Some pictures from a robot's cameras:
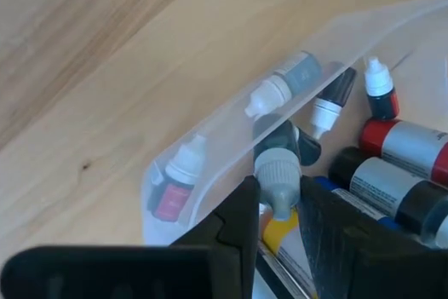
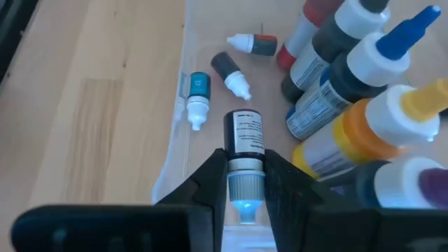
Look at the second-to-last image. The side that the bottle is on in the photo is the right.
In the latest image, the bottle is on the right.
